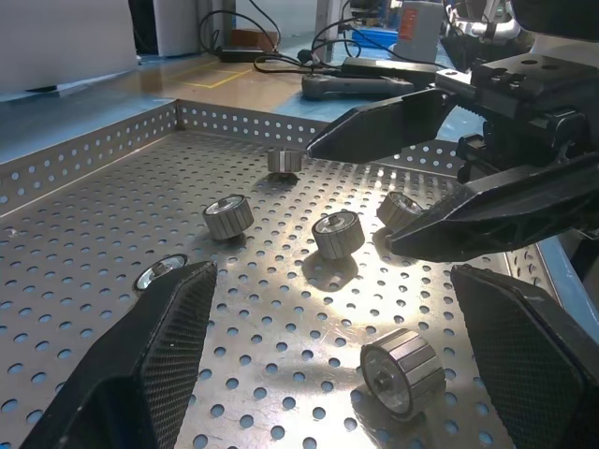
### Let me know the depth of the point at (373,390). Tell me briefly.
Depth: 17 cm.

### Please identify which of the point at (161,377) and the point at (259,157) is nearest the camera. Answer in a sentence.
The closer one is the point at (161,377).

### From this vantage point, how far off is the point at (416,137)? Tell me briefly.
19 cm from the camera.

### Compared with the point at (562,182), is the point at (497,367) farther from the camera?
No

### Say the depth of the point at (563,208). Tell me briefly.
11 cm or so.

